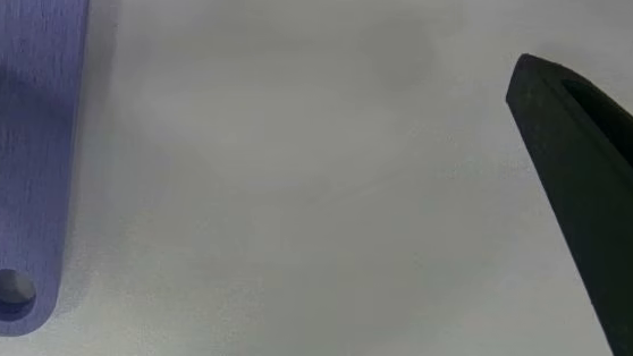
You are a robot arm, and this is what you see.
Question: Point column 372, row 149 and point column 594, row 215: which is further from the camera? Reply in plain English.
Answer: It would be point column 372, row 149.

Question: Give the depth of point column 226, row 242 relative to the camera. I need it in millimeters. No need to be exact. Reply in plain English.
Answer: 141mm, roughly.

Question: Based on this photo, what's the distance between point column 594, row 215 and point column 477, row 202 in millimeters? No need to be exact. Reply in plain English.
Answer: 46mm or so.

Question: depth from camera for point column 298, row 191
I need it in millimeters. No need to be exact. Reply in plain English.
Answer: About 141mm.

Question: How far away does point column 454, row 111 sit from the point where this was shot in millimeters? No need to be exact. Reply in plain English.
Answer: 144mm from the camera.

Question: Can you estimate how far point column 298, row 191 is from point column 226, row 242 in millimeters? No need to be exact. Reply in plain English.
Answer: The distance is about 17mm.

